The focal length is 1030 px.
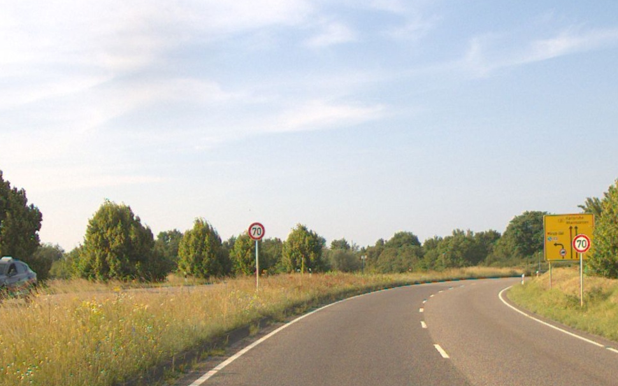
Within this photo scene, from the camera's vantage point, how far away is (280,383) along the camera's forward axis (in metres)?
13.7

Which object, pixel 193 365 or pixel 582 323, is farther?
pixel 582 323

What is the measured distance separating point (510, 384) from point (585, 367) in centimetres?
317

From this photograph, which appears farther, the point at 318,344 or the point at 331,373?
the point at 318,344

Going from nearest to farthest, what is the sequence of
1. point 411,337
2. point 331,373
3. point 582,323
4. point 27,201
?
point 331,373
point 411,337
point 582,323
point 27,201

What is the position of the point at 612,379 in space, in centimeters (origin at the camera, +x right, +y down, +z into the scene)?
(436, 256, 1460)

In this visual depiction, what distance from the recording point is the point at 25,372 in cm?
1037

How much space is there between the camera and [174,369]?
1370 cm

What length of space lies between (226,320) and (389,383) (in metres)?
9.47

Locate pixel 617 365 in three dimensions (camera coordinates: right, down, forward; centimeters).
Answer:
(514, 274, 1692)

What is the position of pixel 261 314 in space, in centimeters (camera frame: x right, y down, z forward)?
(-128, 314, 2783)

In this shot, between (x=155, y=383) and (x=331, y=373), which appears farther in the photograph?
(x=331, y=373)

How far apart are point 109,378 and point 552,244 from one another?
43212mm

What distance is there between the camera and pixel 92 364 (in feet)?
38.6

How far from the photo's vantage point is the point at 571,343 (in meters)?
22.0

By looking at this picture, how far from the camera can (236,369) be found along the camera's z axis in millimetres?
15499

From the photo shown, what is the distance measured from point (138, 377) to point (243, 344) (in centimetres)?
755

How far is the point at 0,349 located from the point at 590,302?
1052 inches

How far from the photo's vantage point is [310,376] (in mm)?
14595

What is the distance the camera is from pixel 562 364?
17144 millimetres

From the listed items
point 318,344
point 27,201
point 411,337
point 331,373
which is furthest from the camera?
point 27,201

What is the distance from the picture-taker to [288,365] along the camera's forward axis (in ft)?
52.7

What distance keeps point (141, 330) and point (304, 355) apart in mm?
2921
